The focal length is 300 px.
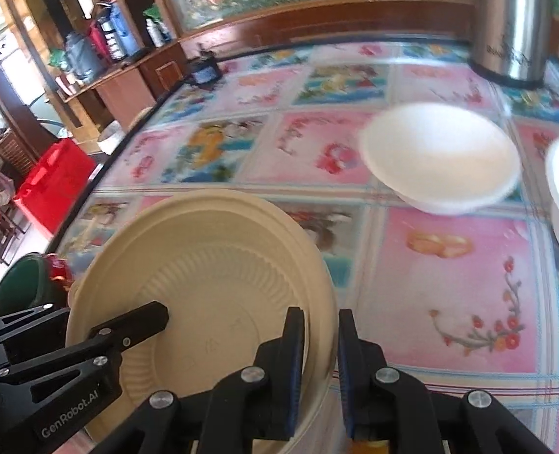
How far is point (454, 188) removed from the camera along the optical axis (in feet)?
0.736

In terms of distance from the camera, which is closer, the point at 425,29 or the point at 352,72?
the point at 352,72

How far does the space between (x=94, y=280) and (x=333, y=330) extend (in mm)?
138

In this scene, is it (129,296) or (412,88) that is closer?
(129,296)

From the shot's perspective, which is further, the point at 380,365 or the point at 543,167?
the point at 543,167

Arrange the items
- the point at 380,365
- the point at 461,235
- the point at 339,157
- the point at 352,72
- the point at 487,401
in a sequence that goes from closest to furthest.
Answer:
the point at 487,401 < the point at 380,365 < the point at 461,235 < the point at 339,157 < the point at 352,72

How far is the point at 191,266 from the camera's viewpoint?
177 millimetres

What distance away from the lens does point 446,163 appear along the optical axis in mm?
241

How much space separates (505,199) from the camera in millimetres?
205

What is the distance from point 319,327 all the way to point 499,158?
8.20 inches

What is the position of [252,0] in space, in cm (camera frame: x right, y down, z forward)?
(-15.3, -96.4, 102.4)

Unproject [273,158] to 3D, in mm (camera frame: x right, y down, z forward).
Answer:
(-7, -74, 321)

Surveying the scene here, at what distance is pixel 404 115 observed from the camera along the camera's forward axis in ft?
0.793

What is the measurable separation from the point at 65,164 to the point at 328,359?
30.93 inches

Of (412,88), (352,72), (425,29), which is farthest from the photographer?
(425,29)

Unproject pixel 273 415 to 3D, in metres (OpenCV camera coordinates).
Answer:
(-0.003, 0.047, 0.065)

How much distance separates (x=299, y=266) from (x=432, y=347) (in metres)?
0.114

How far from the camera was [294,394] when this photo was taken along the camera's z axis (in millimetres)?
72

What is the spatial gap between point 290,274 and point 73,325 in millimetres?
127

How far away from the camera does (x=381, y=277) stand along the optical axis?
20.4 centimetres

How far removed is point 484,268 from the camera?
7.06 inches

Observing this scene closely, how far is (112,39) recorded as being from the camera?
1.323m

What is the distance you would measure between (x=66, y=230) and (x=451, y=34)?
130.9 cm
